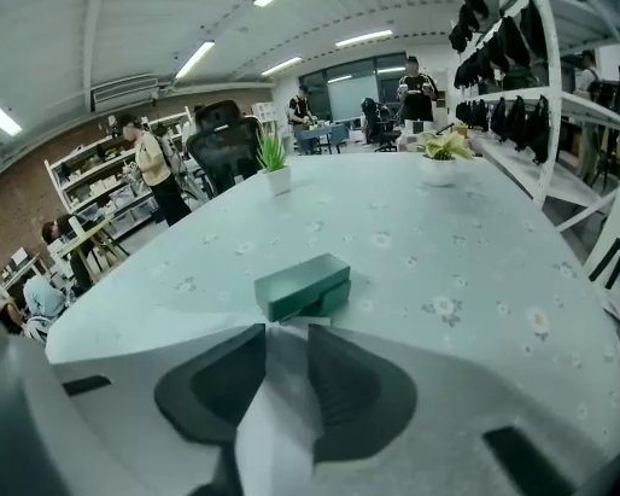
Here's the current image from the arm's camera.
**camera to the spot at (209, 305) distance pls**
14.3 centimetres

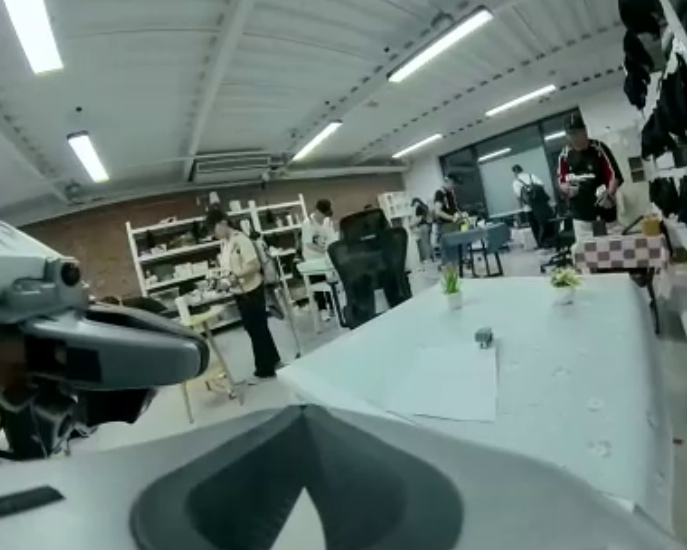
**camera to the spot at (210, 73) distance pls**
193.1 centimetres

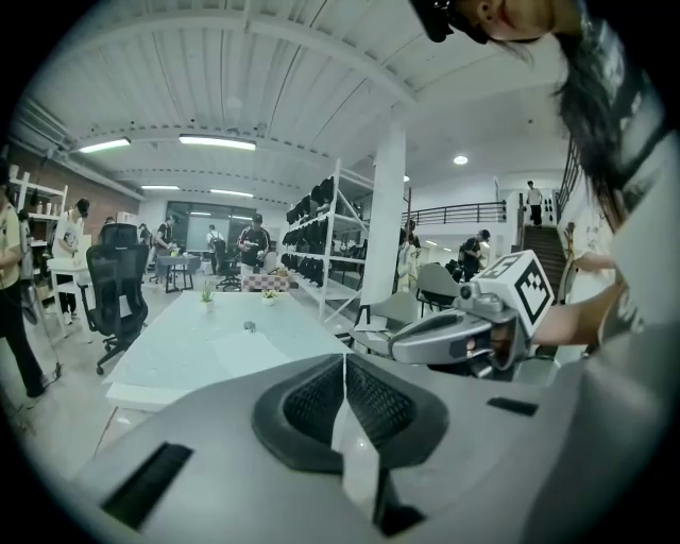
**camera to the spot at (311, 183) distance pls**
396.0 centimetres

